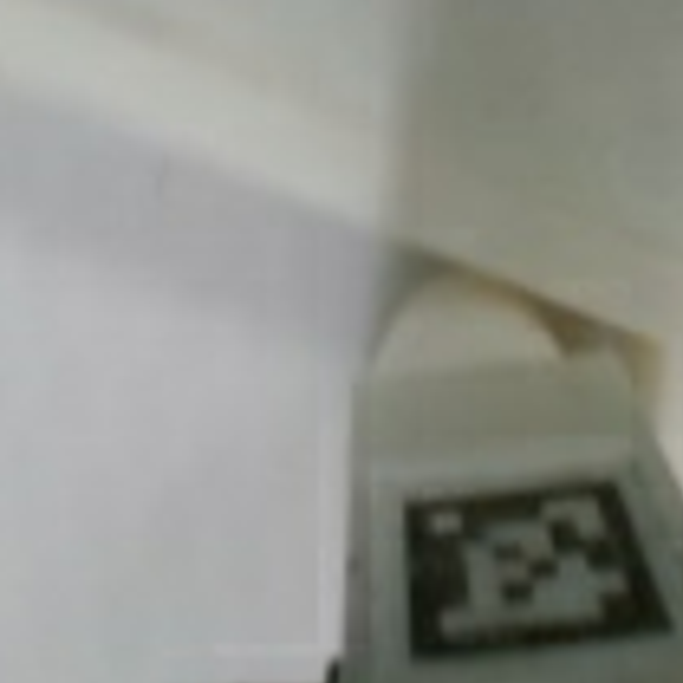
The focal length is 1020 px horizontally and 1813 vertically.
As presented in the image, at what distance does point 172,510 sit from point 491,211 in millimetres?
57

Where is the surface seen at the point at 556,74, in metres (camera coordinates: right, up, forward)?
(0.025, 0.018, 0.118)

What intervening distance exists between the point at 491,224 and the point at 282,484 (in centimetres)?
4.4

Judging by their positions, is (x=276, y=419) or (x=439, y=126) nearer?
(x=439, y=126)

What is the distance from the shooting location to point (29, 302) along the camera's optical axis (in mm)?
150

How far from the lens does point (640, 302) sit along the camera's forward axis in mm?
120

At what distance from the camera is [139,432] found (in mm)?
151

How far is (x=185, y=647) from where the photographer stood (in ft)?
0.506

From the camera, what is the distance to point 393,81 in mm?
119

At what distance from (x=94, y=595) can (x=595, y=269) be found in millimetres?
77

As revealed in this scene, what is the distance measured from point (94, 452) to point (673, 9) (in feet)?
0.285

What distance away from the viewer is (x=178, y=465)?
15.1 cm

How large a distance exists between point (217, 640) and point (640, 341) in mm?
67

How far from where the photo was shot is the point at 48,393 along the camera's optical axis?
0.496ft

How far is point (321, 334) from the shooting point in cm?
14.8

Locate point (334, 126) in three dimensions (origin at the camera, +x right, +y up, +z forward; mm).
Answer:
(-1, 14, 120)

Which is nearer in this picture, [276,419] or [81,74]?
[81,74]

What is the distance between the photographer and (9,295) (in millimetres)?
150

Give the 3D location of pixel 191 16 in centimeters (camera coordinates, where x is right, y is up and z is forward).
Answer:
(-1.7, 2.1, 12.0)

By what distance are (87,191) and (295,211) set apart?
28mm
